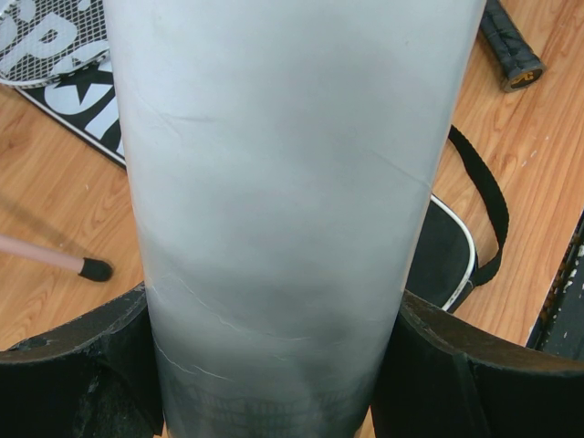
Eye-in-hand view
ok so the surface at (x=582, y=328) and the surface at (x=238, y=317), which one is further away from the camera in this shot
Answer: surface at (x=582, y=328)
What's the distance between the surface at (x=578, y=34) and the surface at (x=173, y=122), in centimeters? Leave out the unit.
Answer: 39.3
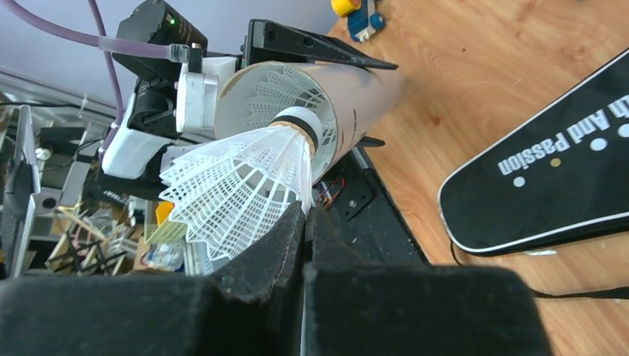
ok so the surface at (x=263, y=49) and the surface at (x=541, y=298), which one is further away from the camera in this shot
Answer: surface at (x=541, y=298)
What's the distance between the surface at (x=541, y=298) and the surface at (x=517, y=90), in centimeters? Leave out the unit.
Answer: 23.1
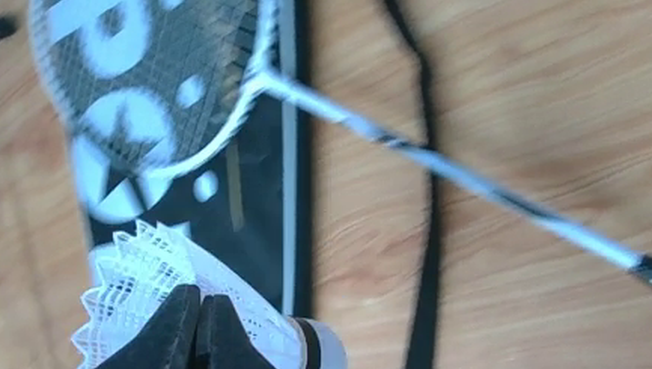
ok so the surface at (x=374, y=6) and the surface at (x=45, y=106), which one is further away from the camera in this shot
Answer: surface at (x=45, y=106)
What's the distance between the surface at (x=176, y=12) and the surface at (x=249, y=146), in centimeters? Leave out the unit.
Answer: 10.8
